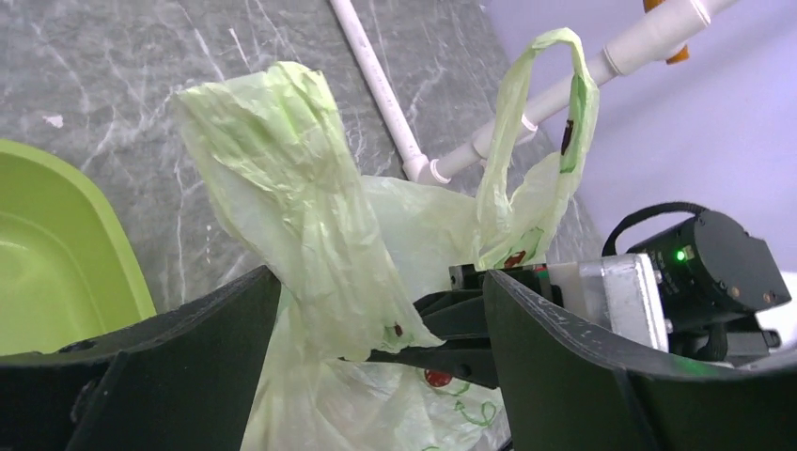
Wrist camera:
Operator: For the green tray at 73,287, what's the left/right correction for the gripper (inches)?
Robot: 8.4 left
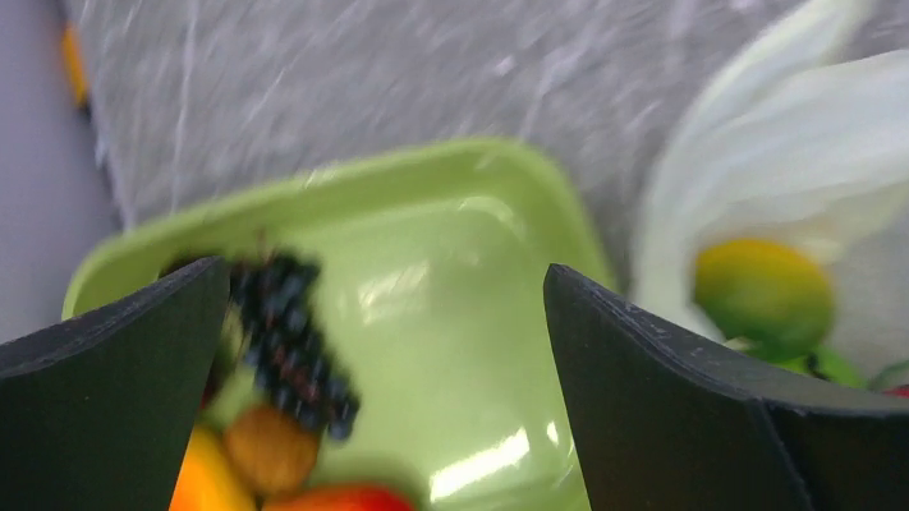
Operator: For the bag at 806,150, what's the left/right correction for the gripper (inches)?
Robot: 6.8 right
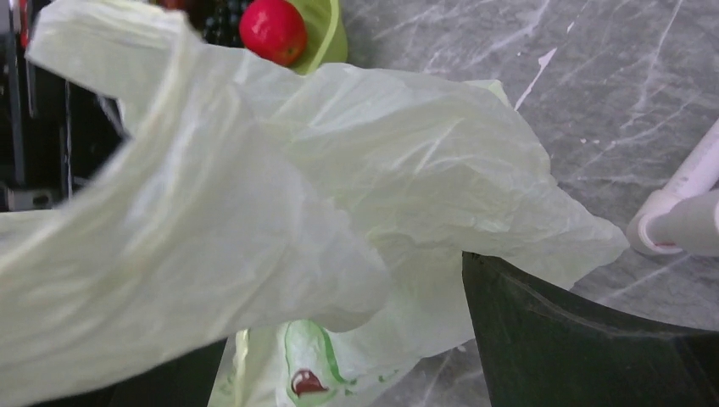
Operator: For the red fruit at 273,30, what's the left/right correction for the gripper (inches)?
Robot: 4.1 left
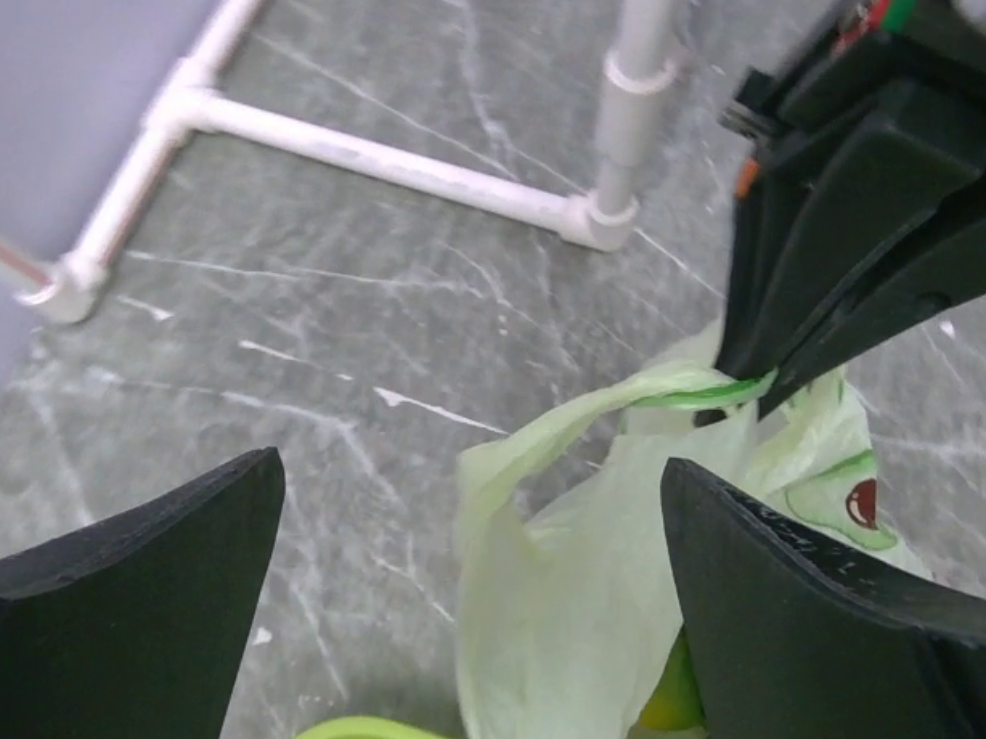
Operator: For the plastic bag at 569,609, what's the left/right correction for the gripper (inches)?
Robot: 1.0 right
